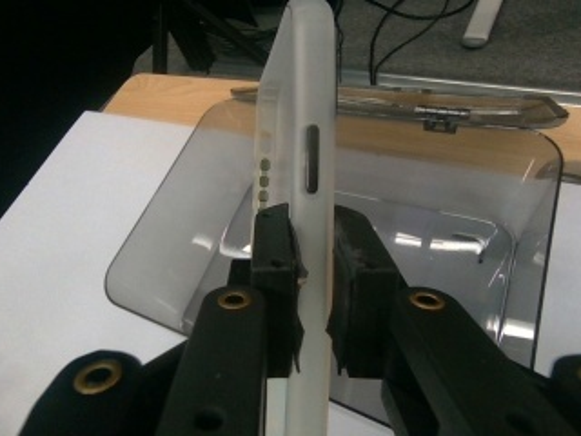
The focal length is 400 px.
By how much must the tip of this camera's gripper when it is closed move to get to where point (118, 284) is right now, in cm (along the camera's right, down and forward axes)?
(-11.0, 3.3, 12.9)

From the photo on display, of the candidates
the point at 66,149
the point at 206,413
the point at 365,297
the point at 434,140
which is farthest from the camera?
the point at 66,149

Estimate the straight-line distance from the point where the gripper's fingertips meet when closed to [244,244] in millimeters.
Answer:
234

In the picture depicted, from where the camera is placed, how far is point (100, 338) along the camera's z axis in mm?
330

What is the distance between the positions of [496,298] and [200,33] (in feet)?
4.704

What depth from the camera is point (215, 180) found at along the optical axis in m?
0.325

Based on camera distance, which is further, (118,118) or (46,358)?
(118,118)

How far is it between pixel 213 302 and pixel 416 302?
0.036 m

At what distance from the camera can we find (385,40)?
1.327 meters

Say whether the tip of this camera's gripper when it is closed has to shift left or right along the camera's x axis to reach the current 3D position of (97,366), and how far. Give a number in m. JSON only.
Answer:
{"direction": "left", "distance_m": 0.031}

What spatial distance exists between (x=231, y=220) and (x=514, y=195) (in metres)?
0.230

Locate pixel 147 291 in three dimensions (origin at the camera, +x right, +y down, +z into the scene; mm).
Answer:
(-98, 50, 263)

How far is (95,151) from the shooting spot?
45.6cm

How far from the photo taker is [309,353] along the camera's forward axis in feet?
0.277

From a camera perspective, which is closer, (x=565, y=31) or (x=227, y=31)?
(x=565, y=31)

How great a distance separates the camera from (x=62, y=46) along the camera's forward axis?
3.413 ft

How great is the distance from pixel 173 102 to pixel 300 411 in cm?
47.8

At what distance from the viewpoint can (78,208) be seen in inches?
16.36

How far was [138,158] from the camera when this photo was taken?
431 mm

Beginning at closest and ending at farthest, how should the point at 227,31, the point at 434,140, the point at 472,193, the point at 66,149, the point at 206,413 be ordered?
the point at 206,413 → the point at 472,193 → the point at 434,140 → the point at 66,149 → the point at 227,31

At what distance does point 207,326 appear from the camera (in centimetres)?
6.4

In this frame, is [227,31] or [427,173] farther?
[227,31]

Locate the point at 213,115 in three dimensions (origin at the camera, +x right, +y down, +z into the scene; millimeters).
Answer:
(-59, -77, 295)

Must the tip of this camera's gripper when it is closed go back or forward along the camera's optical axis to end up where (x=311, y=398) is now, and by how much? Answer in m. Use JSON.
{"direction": "back", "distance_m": 0.028}

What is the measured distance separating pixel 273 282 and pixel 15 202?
0.493 meters

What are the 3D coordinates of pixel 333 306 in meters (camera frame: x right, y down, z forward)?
(0.009, 0.019, 0.085)

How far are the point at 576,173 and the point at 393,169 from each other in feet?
0.461
